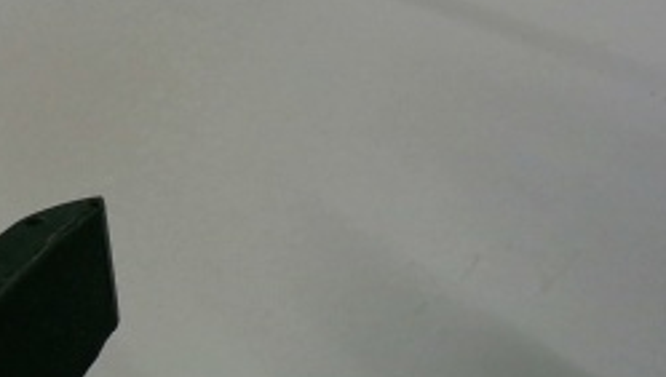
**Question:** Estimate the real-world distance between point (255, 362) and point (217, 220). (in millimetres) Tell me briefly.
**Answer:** About 49 millimetres, straight-line.

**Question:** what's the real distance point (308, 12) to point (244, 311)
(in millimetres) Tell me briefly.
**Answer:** Close to 130 millimetres.

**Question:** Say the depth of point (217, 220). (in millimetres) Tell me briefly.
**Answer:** It's about 180 millimetres away.

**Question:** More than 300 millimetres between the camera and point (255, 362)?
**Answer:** no

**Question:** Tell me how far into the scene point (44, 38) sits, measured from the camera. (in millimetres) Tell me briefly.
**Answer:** About 264 millimetres from the camera.

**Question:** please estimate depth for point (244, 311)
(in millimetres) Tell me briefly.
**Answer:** It's 159 millimetres away.

